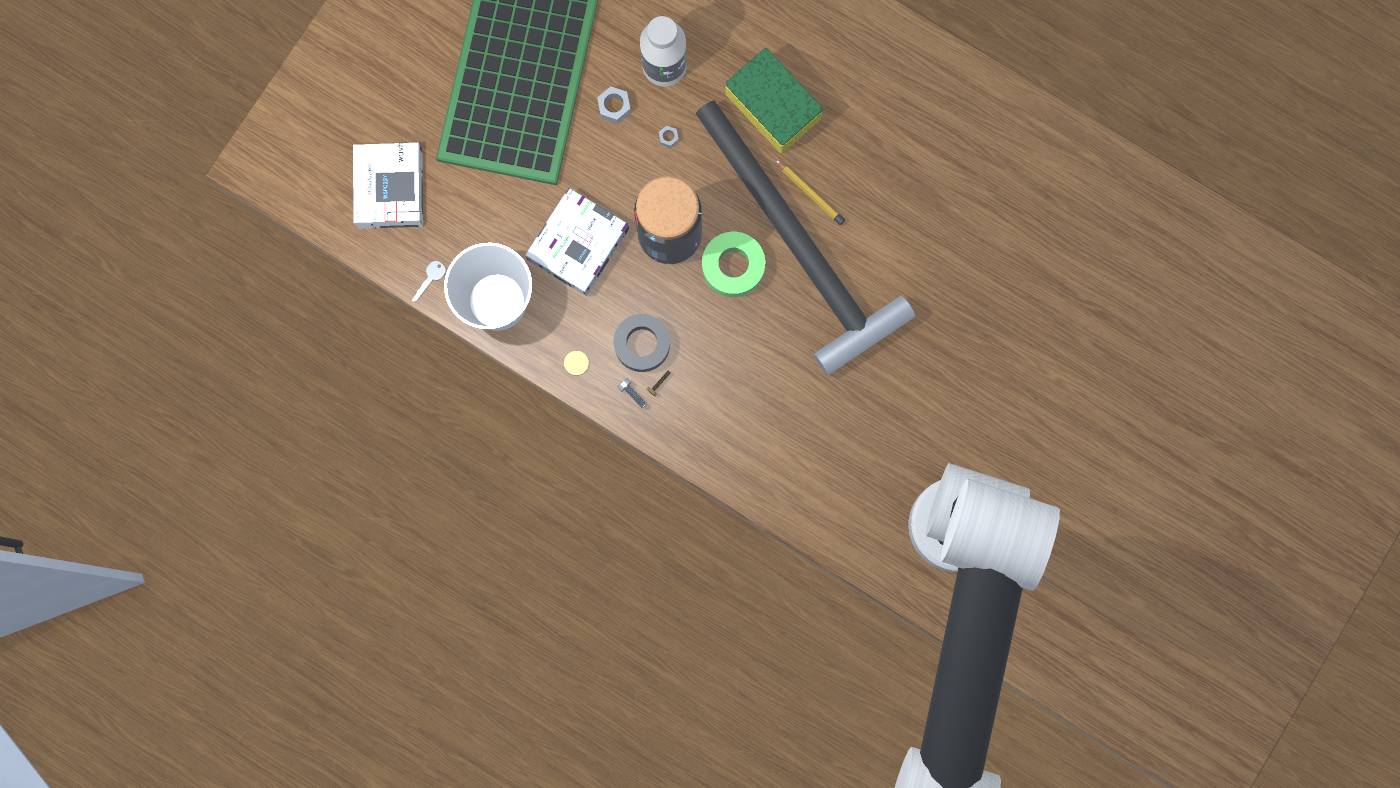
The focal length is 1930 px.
(1) What's the depth to the point at column 630, row 366? (Unit: m)
Solution: 2.00 metres
(2) What's the distance from my viewpoint to the coin near column 576, row 363? (Unit: m)
Solution: 2.02 metres
(3) What is the depth value of the pencil near column 812, row 193? (Unit: m)
Solution: 2.03 metres
(4) In terms of distance to the camera, which is greater: the point at column 737, row 549 or the box near column 387, row 185?
Solution: the point at column 737, row 549
(5) Can you tell how far the nut near column 614, row 115 is from the camera? (Unit: m)
Solution: 2.04 metres
(6) Range to the point at column 977, row 86? (Unit: m)
Solution: 2.06 metres
